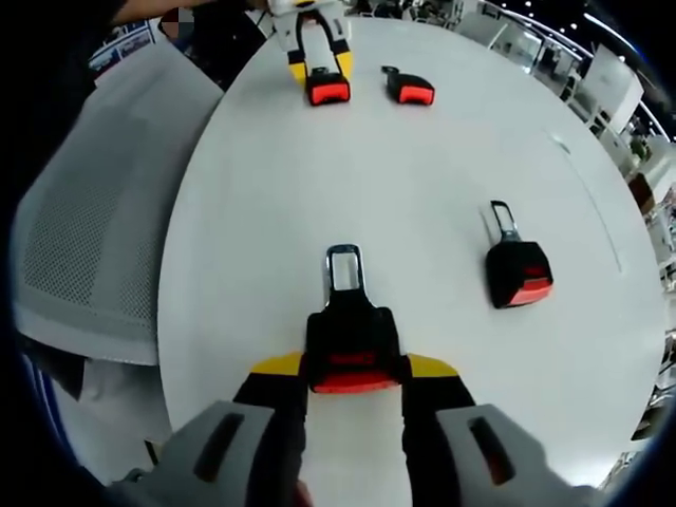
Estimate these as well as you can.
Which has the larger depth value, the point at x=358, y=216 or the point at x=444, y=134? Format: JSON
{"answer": "point at x=444, y=134"}

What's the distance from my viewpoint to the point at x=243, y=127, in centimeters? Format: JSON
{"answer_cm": 22.6}

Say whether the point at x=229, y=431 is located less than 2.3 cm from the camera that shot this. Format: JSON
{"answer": false}

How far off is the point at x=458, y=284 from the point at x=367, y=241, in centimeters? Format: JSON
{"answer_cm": 7.5}

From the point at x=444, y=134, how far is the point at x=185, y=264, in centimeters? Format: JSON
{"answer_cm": 29.8}

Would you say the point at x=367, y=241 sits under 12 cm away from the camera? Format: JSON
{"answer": false}

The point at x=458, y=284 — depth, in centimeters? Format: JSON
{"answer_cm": 14.8}

